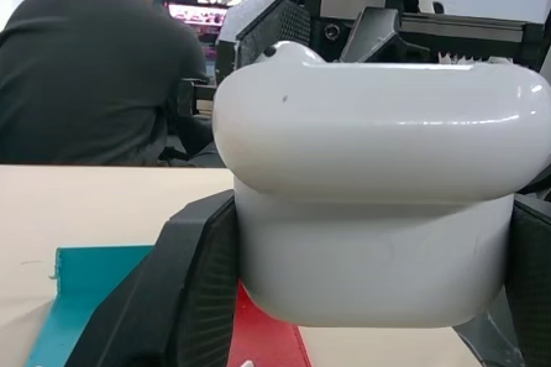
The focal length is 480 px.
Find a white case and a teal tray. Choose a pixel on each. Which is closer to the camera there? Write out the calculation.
White case: pixel (374, 188), depth: about 7.7 cm
Teal tray: pixel (59, 309), depth: about 36.4 cm
Depths: 7.7 < 36.4
Answer: white case
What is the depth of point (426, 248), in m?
0.083
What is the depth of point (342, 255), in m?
0.084
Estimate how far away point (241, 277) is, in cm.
9.5
